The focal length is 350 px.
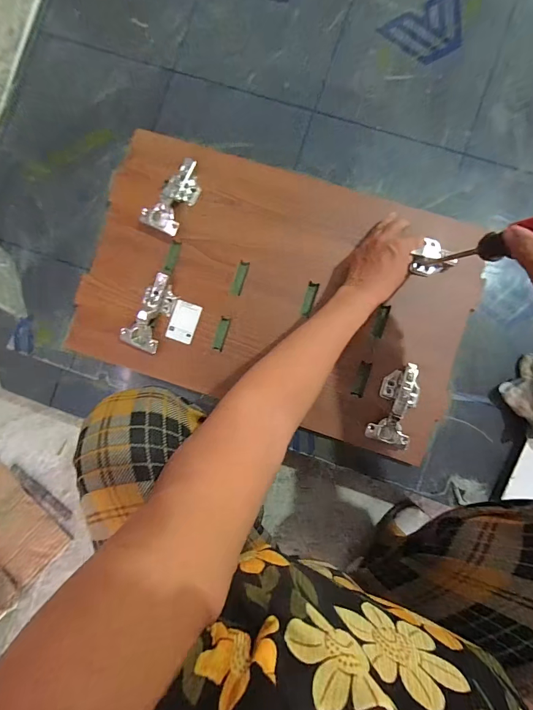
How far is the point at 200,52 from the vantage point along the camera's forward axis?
53.9cm

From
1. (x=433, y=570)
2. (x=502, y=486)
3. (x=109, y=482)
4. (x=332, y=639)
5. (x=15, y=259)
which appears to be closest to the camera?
(x=332, y=639)

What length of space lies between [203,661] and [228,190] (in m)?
0.525

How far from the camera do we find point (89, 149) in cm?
54.2

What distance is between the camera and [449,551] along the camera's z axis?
0.327 meters

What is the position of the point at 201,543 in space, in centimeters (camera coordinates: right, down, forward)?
(-3.9, 11.4, 21.0)

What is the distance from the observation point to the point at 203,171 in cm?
51.6

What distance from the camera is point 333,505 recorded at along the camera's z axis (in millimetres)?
623

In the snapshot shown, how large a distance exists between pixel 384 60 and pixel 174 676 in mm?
731

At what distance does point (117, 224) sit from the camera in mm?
527

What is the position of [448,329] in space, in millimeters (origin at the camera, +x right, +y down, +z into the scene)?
(276, -39, 528)

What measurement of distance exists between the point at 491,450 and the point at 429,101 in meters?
0.533

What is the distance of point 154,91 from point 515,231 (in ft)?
1.820

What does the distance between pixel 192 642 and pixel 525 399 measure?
0.511 m

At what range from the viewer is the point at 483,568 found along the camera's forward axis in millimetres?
298

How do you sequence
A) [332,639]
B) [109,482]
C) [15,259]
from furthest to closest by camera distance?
[15,259], [109,482], [332,639]

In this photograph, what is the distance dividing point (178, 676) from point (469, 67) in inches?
29.84

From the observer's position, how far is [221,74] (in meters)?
0.541

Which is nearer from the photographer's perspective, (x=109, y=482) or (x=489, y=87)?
(x=109, y=482)

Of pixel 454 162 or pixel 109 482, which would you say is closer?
pixel 109 482

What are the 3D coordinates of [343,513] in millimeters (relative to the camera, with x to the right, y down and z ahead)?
(136, 281, 618)

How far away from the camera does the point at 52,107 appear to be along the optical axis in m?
0.540
